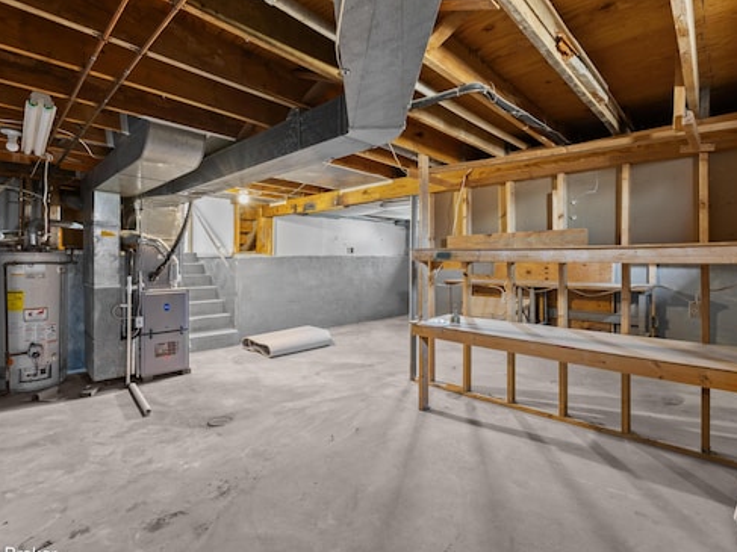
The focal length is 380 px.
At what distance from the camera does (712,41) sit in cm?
202

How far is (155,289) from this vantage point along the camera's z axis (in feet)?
12.3

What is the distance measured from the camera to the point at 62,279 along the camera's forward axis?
12.2 feet

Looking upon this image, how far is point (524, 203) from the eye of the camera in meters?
4.11

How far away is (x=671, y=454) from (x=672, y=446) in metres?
0.07

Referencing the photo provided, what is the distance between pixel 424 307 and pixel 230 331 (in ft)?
9.43

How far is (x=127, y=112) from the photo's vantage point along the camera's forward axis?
2.35 m

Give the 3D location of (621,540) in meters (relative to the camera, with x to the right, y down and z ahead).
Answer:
(1.02, 1.06, 1.57)

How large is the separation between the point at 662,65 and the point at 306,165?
2.31m

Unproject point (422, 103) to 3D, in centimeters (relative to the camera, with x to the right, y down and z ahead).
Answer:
(31, -99, 212)

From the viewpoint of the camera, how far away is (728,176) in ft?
10.2

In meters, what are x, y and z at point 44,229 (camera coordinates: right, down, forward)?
(-3.10, -0.46, 3.62)

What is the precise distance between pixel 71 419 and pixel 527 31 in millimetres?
3705

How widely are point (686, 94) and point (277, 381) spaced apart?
144 inches

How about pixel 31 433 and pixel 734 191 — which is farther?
pixel 734 191

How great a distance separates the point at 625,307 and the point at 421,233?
1.61 meters

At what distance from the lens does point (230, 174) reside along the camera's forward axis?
2.89 meters

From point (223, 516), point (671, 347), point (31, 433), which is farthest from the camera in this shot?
point (31, 433)

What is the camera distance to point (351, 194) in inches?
191

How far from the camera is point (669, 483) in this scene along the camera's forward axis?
1.93 metres

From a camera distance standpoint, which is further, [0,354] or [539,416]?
[0,354]

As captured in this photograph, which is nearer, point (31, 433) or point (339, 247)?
point (31, 433)

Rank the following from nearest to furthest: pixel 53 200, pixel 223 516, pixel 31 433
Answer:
pixel 223 516 < pixel 31 433 < pixel 53 200
